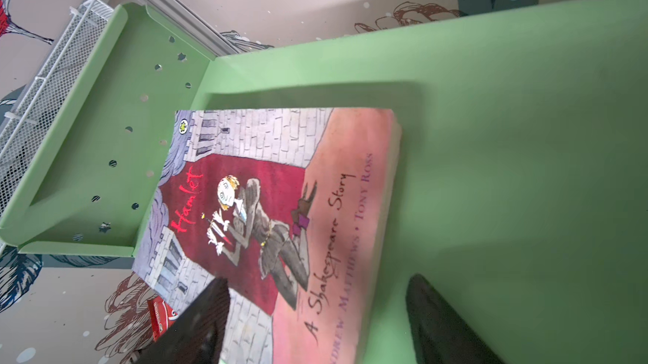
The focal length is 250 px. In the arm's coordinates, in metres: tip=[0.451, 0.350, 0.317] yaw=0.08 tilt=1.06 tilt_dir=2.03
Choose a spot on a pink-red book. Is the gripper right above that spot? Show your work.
Pink-red book: pixel (272, 216)
Going straight down, the gripper lands at: (338, 287)
Gap right in the image ≈ -0.035 m
Gap up in the image ≈ 0.033 m
Image right, in the arm's axes = (cos(yaw), sin(yaw)) = (cos(0.08), sin(0.08)) = (0.997, 0.080)
Image up, in the arm's axes = (-sin(yaw), cos(yaw)) = (-0.080, 0.997)
Move = gap right × image right + gap up × image up = -0.035 × (0.997, 0.080) + 0.033 × (-0.080, 0.997) = (-0.038, 0.030) m
Goal = tip + move = (0.451, 0.350) + (-0.038, 0.030) = (0.413, 0.380) m
Distance to move = √((-0.038)² + 0.030²) = 0.048 m
Lined up (within 0.02 m)? 0.048 ≥ 0.02, so no
